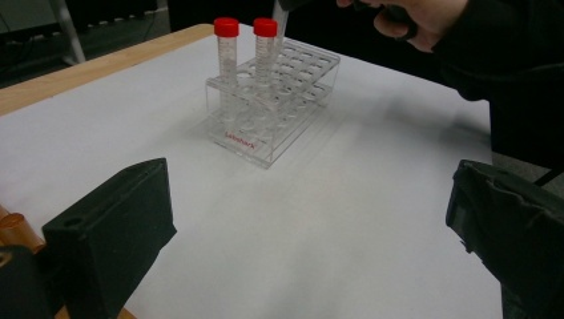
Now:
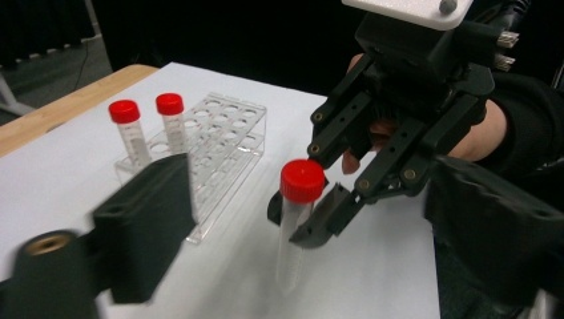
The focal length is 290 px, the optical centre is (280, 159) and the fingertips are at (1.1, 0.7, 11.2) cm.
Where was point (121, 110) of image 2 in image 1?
[225, 24]
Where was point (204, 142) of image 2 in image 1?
[283, 77]
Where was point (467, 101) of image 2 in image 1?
out of view
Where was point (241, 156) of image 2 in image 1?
[307, 105]
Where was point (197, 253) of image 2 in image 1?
[266, 175]
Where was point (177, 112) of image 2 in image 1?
[271, 35]
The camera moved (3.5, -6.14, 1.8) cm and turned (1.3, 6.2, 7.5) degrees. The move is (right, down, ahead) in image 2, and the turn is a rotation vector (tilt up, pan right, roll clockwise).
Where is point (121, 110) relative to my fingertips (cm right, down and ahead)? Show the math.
Same point in image 1: (225, 24)
Lens distortion: small
Without the rotation = (225, 24) rotated by (-1.3, -6.2, -7.5) degrees = (175, 39)
Parallax in y = 39 - 110 = -71 px
Pixels from centre = 39 - 159 = -120 px
Depth = (focal length * move down - pixels from centre * move ahead) / parallax = (290 * (-6.14) - (-120) * 1.8) / (-71) = (-1780.6 - (-216)) / (-71) = -1564.6 / (-71) = 22.0 cm
Right of the camera = (x - centre x) * depth / focal length = (121 - 280) * 22.0 / 290 = -12.1 cm
Down from the camera = (y - centre y) * depth / focal length = (110 - 159) * 22.0 / 290 = -3.7 cm
From the fingertips = (right, down, depth) - fingertips = (-12.1, -3.7, 22.0) - (1.1, 0.7, 11.2) = (-13.2, -4.4, 10.8) cm
Between the fingers? no
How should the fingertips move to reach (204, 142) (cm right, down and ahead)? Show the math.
Same point in image 1: (283, 77)
Lens distortion: small
Without the rotation = (283, 77) rotated by (-1.3, -6.2, -7.5) degrees = (241, 86)
Parallax in y = 86 - 142 = -56 px
Pixels from centre = 86 - 159 = -73 px
Depth = (focal length * move down - pixels from centre * move ahead) / parallax = (290 * (-6.14) - (-73) * 1.8) / (-56) = (-1780.6 - (-131.4)) / (-56) = -1649.2 / (-56) = 29.4 cm
Right of the camera = (x - centre x) * depth / focal length = (204 - 280) * 29.4 / 290 = -7.7 cm
Down from the camera = (y - centre y) * depth / focal length = (142 - 159) * 29.4 / 290 = -1.7 cm
From the fingertips = (right, down, depth) - fingertips = (-7.7, -1.7, 29.4) - (1.1, 0.7, 11.2) = (-8.8, -2.4, 18.2) cm
Between the fingers? no
